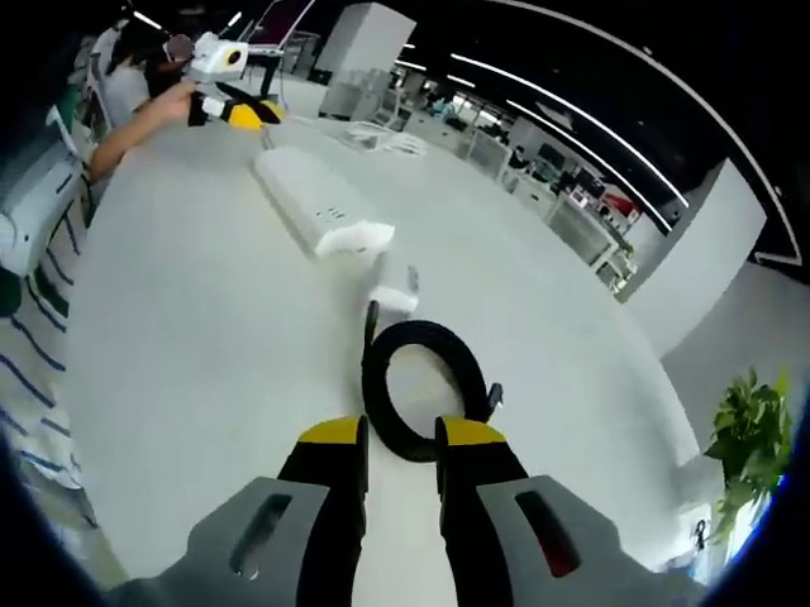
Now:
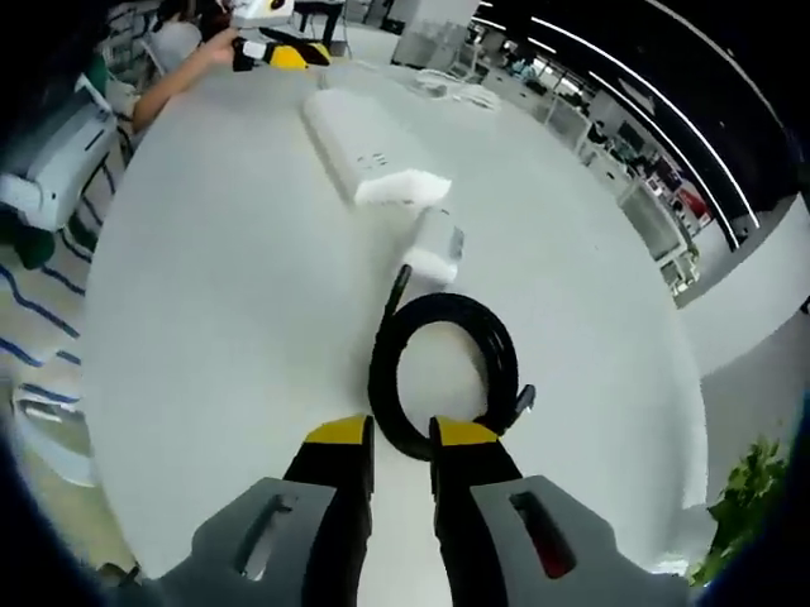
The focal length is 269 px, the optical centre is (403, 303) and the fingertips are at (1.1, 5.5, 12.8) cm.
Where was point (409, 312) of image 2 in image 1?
[384, 340]
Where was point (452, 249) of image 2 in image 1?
[410, 284]
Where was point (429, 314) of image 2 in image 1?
[401, 339]
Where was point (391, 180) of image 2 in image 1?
[344, 232]
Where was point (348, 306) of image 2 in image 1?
[322, 342]
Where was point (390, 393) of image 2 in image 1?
[385, 404]
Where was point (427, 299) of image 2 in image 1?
[396, 327]
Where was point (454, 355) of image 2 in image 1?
[426, 371]
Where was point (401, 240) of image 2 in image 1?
[364, 281]
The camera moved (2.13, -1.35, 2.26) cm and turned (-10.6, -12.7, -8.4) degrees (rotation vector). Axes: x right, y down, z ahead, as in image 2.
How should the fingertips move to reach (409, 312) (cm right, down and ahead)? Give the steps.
Same point in image 1: (384, 340)
Lens distortion: small
With the camera's turn undone = (384, 340) rotated by (10.6, 12.7, 8.4) degrees = (442, 291)
Parallax in x = 442 - 409 = 33 px
Pixels from centre = 442 - 403 = 39 px
Depth = (focal length * move right - pixels from centre * move ahead) / parallax = (269 * 2.13 - 39 * 2.26) / 33 = (572.97 - 88.14) / 33 = 484.83 / 33 = 14.7 cm
Right of the camera = (x - centre x) * depth / focal length = (409 - 403) * 14.7 / 269 = 0.3 cm
Down from the camera = (y - centre y) * depth / focal length = (312 - 303) * 14.7 / 269 = 0.5 cm
From the fingertips = (right, down, depth) - fingertips = (0.3, 0.5, 14.7) - (1.1, 5.5, 12.8) = (-0.8, -5.0, 1.9) cm
If I closed now, would that point be between the fingertips? no
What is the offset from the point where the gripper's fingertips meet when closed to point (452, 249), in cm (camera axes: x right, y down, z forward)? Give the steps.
Same point in image 1: (410, 284)
Lens distortion: small
With the camera's turn undone = (410, 284) rotated by (10.6, 12.7, 8.4) degrees = (479, 237)
Parallax in x = 479 - 452 = 27 px
Pixels from centre = 479 - 403 = 76 px
Depth = (focal length * move right - pixels from centre * move ahead) / parallax = (269 * 2.13 - 76 * 2.26) / 27 = (572.97 - 171.76) / 27 = 401.21 / 27 = 14.9 cm
Right of the camera = (x - centre x) * depth / focal length = (452 - 403) * 14.9 / 269 = 2.7 cm
Down from the camera = (y - centre y) * depth / focal length = (249 - 303) * 14.9 / 269 = -3.0 cm
From the fingertips = (right, down, depth) - fingertips = (2.7, -3.0, 14.9) - (1.1, 5.5, 12.8) = (1.6, -8.5, 2.1) cm
If I closed now, would that point be between the fingertips? no
